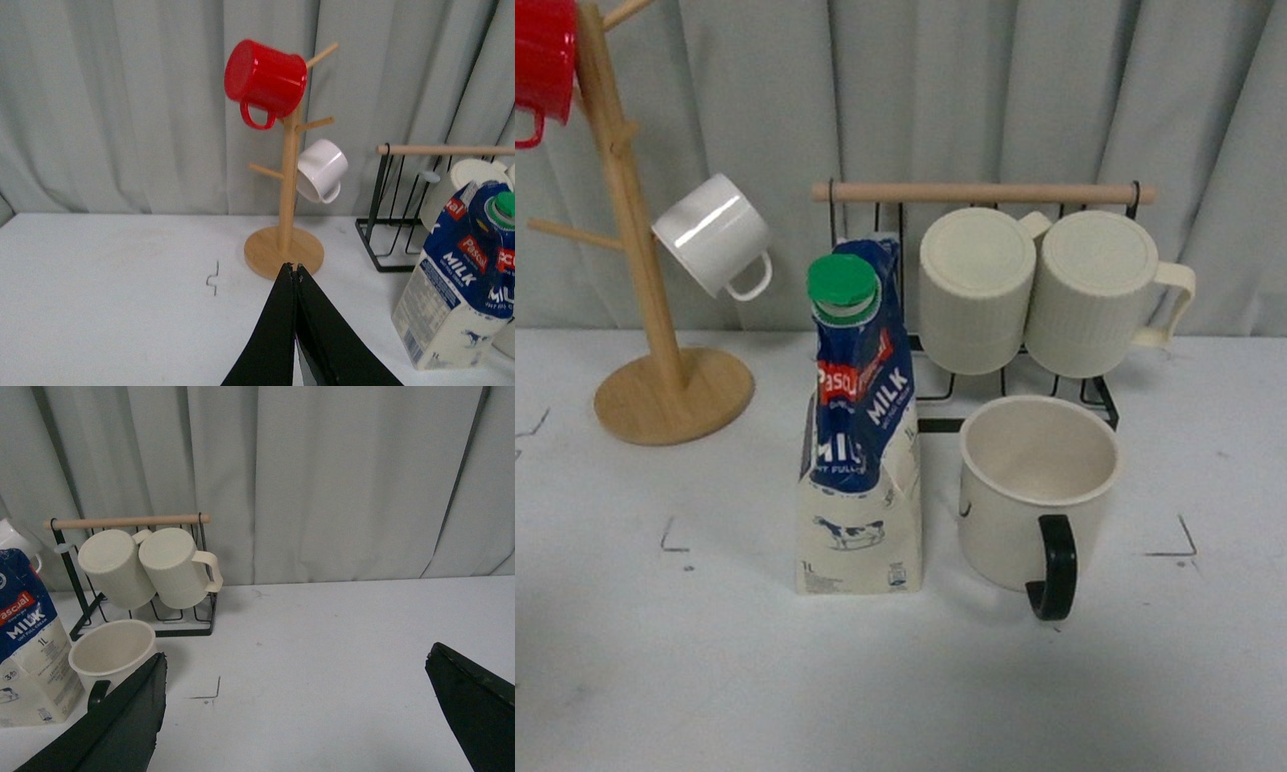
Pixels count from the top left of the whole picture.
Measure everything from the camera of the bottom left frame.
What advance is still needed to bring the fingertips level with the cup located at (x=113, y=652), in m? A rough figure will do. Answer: 0.24 m
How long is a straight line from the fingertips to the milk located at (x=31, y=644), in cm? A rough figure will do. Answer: 34 cm
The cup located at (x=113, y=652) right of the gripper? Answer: no
